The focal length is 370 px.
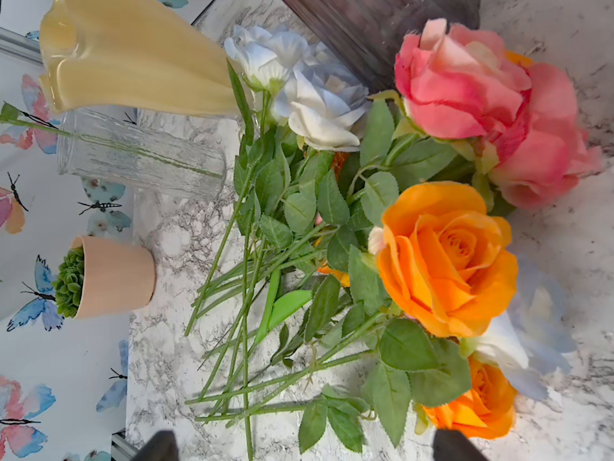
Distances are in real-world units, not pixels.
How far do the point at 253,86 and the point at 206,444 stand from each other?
442 millimetres

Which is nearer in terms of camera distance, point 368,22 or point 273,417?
point 368,22

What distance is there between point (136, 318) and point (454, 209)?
2.269ft

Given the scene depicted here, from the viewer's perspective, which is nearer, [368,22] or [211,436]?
[368,22]

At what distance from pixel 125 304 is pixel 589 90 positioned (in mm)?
670

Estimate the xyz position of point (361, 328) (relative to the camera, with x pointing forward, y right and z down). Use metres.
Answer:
(0.272, 0.041, 0.069)

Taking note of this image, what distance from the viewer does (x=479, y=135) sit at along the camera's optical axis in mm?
213

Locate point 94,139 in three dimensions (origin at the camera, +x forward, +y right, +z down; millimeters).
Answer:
(414, -242, -96)

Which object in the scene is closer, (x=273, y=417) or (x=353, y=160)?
(x=353, y=160)

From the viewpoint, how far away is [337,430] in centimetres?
32.2

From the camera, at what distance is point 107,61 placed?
0.985 ft

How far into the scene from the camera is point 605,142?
0.224 meters

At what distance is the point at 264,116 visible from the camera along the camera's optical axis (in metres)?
0.368

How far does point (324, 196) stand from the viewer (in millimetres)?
294

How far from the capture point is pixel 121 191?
2.767ft

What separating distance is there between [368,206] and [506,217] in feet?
0.308

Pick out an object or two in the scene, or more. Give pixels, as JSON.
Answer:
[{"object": "clear glass vase", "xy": [140, 161]}]

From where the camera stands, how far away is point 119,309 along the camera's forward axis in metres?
0.635
